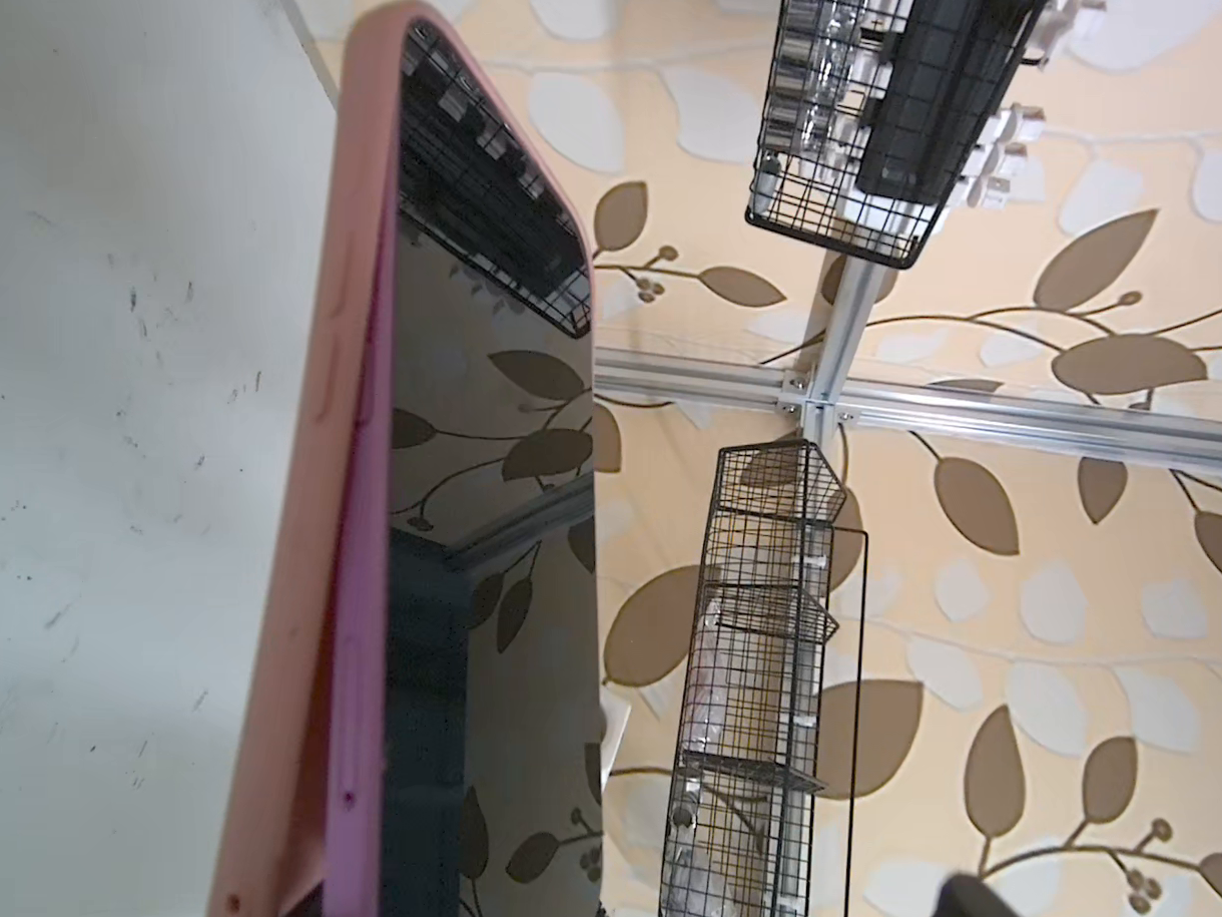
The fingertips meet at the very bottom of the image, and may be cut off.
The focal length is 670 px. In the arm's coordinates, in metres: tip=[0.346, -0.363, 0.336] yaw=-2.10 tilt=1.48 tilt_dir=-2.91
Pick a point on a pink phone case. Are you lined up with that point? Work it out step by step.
Pink phone case: pixel (309, 556)
Going straight down, the gripper lands at: (463, 882)
Gap right in the picture: about 0.036 m, after correcting for the viewing angle (in raw pixels, the point is left of the landing spot)
Gap up in the picture: about 0.023 m
Picture right, in the arm's axes = (cos(yaw), sin(yaw)) = (cos(-2.10), sin(-2.10)) = (-0.505, -0.863)
Picture up, in the arm's axes = (-sin(yaw), cos(yaw)) = (0.863, -0.505)
Move = gap right * picture right + gap up * picture up = 0.036 * (-0.505, -0.863) + 0.023 * (0.863, -0.505) = (0.002, -0.043) m
Goal = tip + move = (0.346, -0.363) + (0.002, -0.043) = (0.348, -0.406) m
Distance to move = sqrt(0.002^2 + (-0.043)^2) = 0.043 m
Lined up (within 0.02 m)? 0.043 >= 0.02, so no
